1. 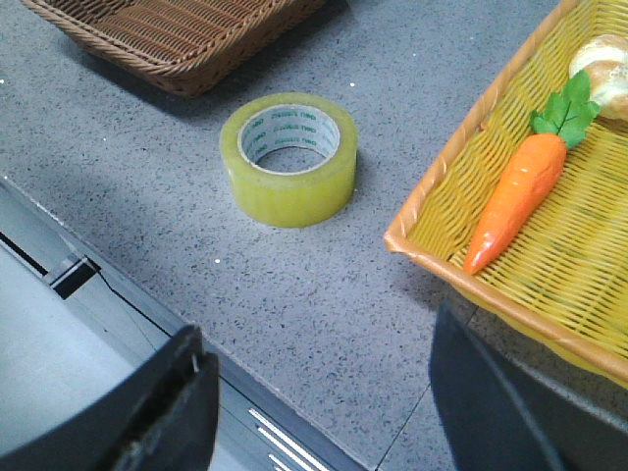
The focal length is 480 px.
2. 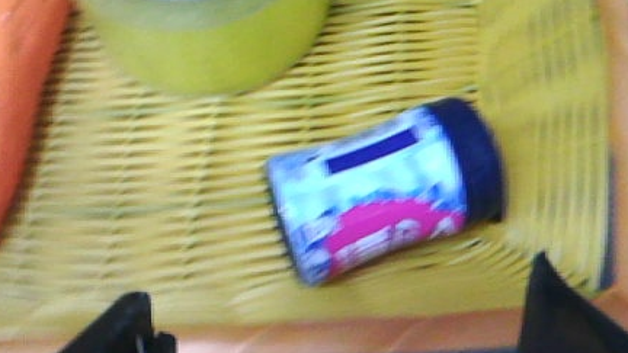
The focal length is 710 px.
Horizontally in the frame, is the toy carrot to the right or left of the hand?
left

